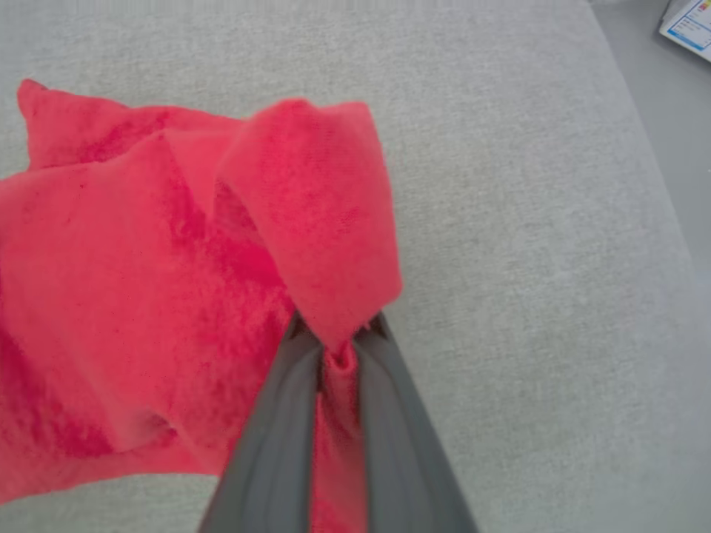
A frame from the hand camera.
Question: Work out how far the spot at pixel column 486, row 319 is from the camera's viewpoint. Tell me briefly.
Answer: Approximately 18.5 centimetres.

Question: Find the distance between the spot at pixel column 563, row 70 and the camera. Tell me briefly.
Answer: Maybe 21.8 centimetres.

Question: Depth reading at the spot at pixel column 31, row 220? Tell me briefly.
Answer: 13.5 centimetres.

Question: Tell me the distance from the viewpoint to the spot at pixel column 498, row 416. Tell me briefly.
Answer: 17.7 centimetres or so.

